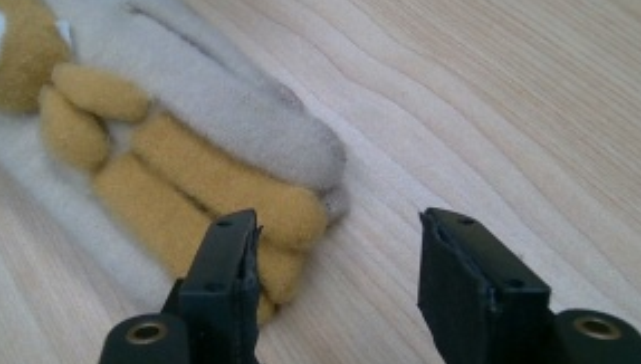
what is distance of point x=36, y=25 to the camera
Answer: 15.0 centimeters
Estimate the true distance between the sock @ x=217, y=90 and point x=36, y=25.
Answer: 5.9 centimeters
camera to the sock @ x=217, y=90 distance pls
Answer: 15.6 centimeters
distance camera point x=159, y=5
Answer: 17.1 centimeters
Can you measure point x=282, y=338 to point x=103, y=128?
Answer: 8.8 centimeters
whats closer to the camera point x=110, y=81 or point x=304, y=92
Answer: point x=110, y=81
